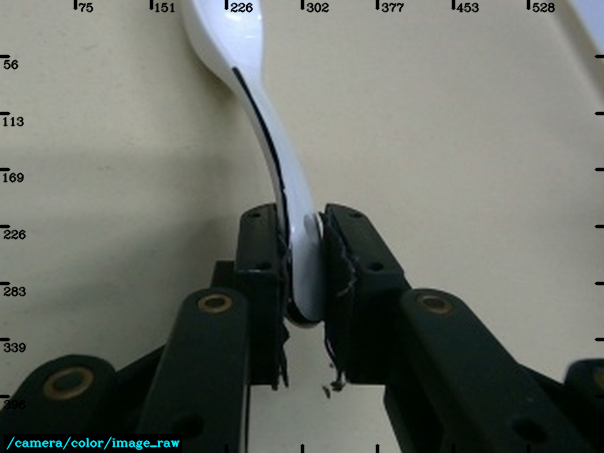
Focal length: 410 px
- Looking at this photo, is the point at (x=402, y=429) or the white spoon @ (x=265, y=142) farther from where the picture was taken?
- The white spoon @ (x=265, y=142)
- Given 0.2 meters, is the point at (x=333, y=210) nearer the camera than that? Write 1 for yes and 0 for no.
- 1
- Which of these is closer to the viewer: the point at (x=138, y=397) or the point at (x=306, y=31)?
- The point at (x=138, y=397)
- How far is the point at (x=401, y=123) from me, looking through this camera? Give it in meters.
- 0.183 meters
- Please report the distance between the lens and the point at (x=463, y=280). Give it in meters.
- 0.166 meters
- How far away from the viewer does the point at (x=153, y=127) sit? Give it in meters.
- 0.122 meters
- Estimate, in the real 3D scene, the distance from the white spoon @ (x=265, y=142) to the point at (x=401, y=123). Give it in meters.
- 0.100 meters
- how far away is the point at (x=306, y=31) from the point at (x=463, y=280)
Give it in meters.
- 0.121 meters
